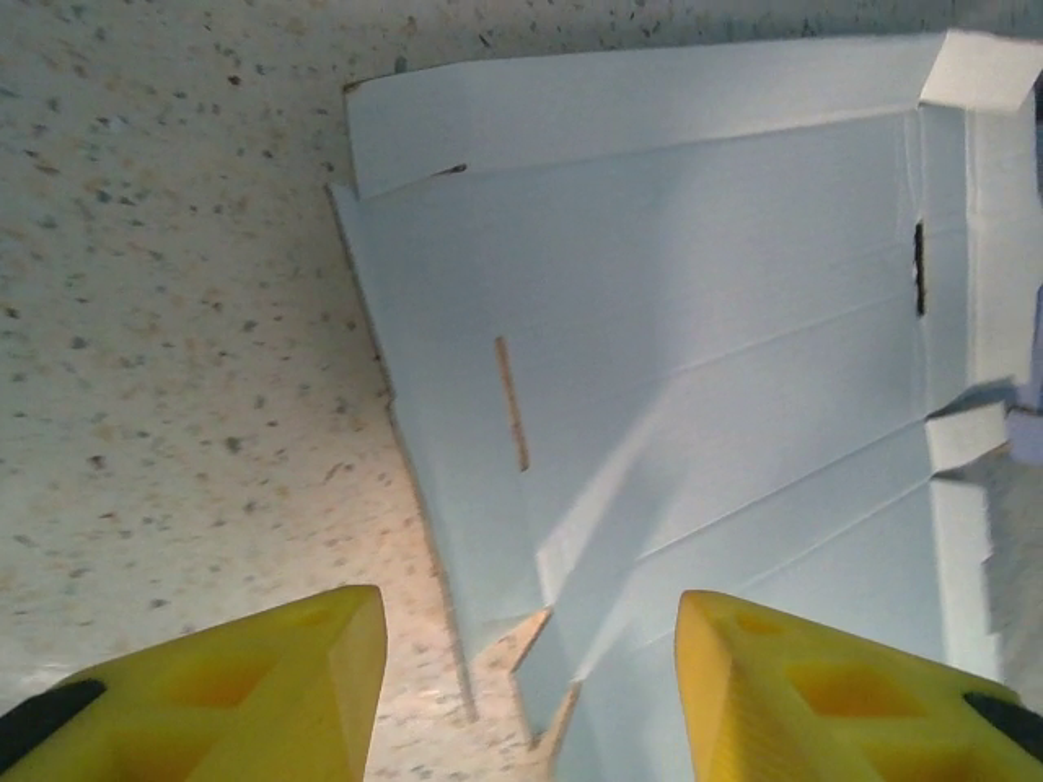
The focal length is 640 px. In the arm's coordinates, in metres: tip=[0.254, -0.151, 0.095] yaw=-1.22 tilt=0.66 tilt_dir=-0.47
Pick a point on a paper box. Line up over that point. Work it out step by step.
Paper box: at (682, 289)
Spot straight below the gripper: (373, 506)
Offset right in the image ≈ 0.103 m
Offset up in the image ≈ 0.063 m
Image right, in the arm's axes = (cos(yaw), sin(yaw)) = (cos(-1.22), sin(-1.22)) = (0.344, -0.939)
Image up, in the arm's axes = (-sin(yaw), cos(yaw)) = (0.939, 0.344)
Move = offset right * image right + offset up * image up = 0.103 * (0.344, -0.939) + 0.063 * (0.939, 0.344) = (0.095, -0.075) m
New position = tip + move = (0.254, -0.151) + (0.095, -0.075) = (0.349, -0.226) m
Distance to move = sqrt(0.095^2 + (-0.075)^2) = 0.121 m
Lined up to begin with (within 0.02 m)? 0.121 >= 0.02, so no
